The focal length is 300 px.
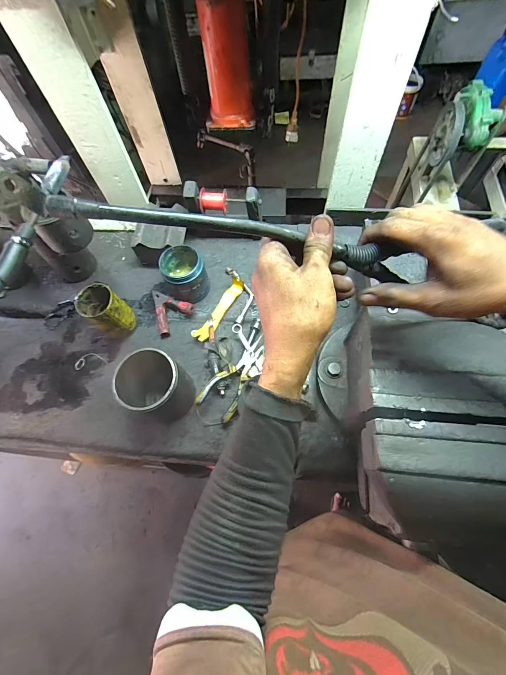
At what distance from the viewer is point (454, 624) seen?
0.798 feet

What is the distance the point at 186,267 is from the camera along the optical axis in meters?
0.71

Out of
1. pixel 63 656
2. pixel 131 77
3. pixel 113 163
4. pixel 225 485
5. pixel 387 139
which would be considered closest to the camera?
pixel 225 485

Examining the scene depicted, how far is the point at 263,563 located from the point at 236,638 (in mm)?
49

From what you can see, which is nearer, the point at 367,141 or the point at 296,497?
the point at 367,141

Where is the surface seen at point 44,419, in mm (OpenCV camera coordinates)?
(-439, 173, 627)

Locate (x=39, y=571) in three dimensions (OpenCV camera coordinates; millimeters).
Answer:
(-863, 949, 1206)

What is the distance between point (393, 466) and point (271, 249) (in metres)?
0.24

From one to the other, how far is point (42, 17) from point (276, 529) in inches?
35.22

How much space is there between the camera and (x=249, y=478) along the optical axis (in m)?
0.24

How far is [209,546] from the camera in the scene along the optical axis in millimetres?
237

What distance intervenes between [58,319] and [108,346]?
6.00 inches

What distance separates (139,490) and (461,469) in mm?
1341

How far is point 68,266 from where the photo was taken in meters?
0.69

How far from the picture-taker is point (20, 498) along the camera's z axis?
4.412ft

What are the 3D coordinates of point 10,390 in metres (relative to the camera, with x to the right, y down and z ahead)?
(-0.537, 0.118, 0.658)

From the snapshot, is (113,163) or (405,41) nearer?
(405,41)

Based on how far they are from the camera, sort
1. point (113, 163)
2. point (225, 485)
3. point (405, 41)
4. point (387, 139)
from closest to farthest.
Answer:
1. point (225, 485)
2. point (405, 41)
3. point (387, 139)
4. point (113, 163)

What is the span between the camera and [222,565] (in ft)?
0.76

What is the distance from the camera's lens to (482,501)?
286 millimetres

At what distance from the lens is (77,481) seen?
4.408 ft

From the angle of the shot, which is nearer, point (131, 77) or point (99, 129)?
point (99, 129)

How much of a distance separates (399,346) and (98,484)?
1487mm
